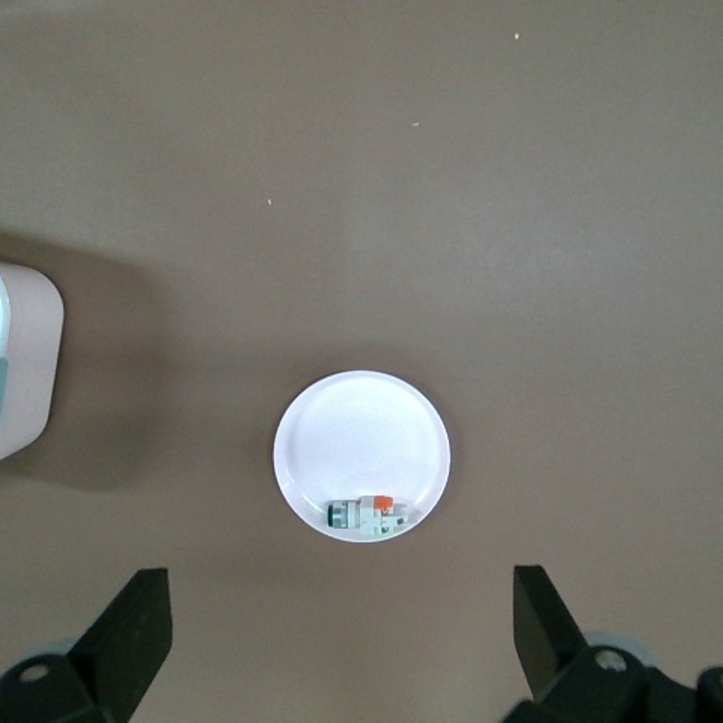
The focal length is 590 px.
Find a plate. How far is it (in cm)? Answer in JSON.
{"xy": [362, 436], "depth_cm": 62.3}
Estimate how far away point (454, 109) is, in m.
0.58
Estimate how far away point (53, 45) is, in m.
0.59
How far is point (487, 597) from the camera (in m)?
0.64
